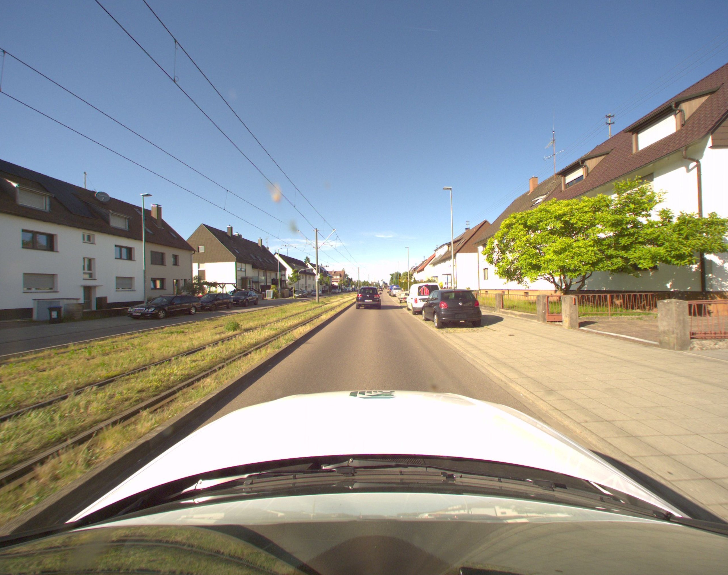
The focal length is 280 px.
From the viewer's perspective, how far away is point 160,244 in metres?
29.6

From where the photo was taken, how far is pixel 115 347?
26.6 ft

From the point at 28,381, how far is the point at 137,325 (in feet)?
40.8

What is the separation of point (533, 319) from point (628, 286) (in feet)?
21.7

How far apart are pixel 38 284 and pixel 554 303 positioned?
101ft

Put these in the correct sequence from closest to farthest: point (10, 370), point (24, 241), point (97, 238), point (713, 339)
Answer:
point (713, 339)
point (10, 370)
point (24, 241)
point (97, 238)

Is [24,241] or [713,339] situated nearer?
[713,339]

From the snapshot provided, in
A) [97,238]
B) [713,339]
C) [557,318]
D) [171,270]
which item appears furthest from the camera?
[171,270]

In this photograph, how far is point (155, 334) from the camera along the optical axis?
1056 cm

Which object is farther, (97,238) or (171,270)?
(171,270)

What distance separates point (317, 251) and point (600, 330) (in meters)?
22.4

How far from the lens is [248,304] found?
94.2 ft

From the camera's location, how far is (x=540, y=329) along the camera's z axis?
8463mm

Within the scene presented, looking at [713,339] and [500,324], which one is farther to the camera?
[500,324]

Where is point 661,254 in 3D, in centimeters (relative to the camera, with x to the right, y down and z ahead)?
(897, -97, 816)

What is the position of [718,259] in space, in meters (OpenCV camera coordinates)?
(12.56, -0.97, 9.58)

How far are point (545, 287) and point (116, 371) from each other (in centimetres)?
2238

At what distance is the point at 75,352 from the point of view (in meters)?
7.17

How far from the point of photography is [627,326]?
8.36m

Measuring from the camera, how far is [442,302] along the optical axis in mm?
10195

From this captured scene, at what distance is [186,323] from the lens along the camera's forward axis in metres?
14.8

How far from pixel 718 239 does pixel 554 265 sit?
550cm

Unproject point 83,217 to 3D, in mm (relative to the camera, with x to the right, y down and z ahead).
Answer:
(-22919, -5642, 22967)
